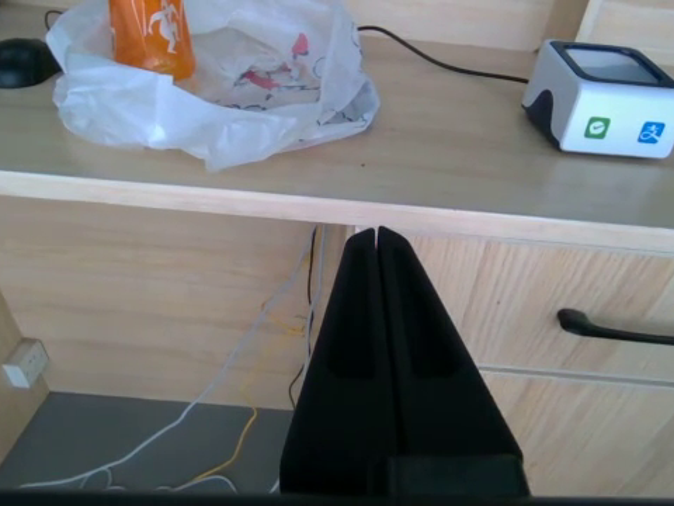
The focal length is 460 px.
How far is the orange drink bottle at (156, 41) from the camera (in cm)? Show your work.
True size ≈ 6.5 cm
Opposite edges: (113, 41), (191, 41)
Apparent size = 191 - 113 = 78 px
Distance = focal length · true size / apparent size = 460 · 6.5 / 78 = 38.3 cm
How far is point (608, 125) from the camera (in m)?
0.361
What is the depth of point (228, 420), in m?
1.140
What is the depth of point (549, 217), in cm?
28.6
